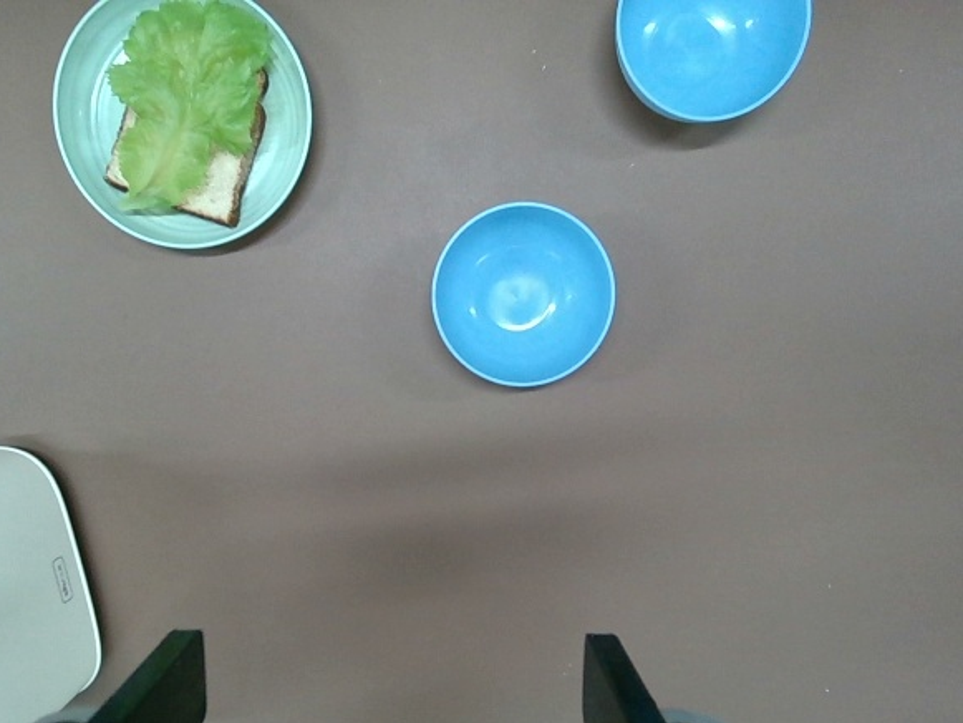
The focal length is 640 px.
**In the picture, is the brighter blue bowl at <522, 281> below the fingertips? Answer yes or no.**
no

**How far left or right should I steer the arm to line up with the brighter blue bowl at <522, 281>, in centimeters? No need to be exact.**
8 to the right

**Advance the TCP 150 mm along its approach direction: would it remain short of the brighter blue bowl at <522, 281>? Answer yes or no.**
yes

